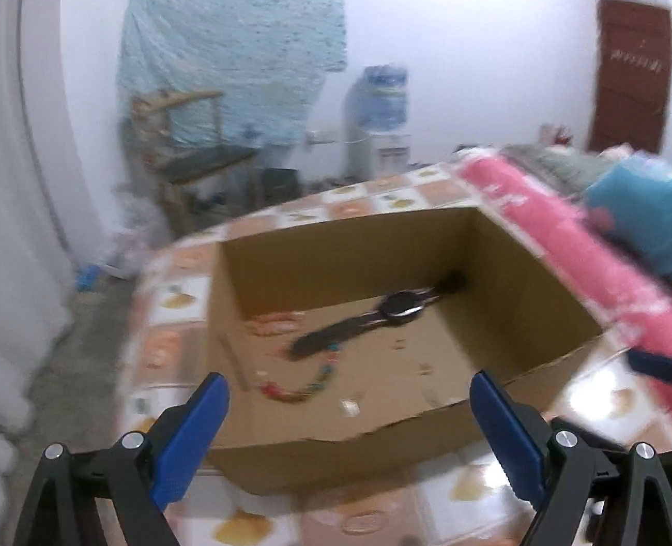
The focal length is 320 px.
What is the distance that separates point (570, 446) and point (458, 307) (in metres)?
0.327

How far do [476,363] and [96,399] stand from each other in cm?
108.4

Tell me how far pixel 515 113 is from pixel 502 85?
0.256 metres

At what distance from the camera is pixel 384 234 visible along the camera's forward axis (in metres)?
0.349

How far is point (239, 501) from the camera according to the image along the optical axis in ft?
0.667

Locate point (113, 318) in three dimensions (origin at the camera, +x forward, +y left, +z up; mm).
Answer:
(1051, 909, -170)

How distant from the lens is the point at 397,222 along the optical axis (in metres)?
0.343

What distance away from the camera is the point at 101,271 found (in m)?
1.304

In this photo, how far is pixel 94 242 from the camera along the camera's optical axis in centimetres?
126.5

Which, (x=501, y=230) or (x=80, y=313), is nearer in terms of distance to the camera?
(x=501, y=230)

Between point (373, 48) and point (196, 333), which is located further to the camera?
point (373, 48)

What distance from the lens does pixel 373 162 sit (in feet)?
5.733

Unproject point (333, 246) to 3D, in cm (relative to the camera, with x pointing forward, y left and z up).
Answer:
(34.4, 0.3, 2.9)

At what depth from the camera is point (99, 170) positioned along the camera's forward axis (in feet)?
3.974

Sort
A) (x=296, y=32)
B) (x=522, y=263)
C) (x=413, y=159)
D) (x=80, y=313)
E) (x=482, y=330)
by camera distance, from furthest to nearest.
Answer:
(x=413, y=159), (x=296, y=32), (x=80, y=313), (x=482, y=330), (x=522, y=263)

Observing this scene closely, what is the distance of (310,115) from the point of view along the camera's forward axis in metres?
1.724

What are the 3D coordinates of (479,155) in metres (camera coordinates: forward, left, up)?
(0.716, -0.363, 0.305)

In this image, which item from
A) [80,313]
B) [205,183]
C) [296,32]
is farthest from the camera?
[205,183]

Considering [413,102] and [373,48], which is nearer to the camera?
[373,48]

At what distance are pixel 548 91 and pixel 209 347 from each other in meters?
2.758

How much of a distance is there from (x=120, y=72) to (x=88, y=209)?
845 millimetres

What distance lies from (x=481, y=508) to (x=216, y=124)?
166.7cm

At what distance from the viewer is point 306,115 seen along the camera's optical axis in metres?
1.718
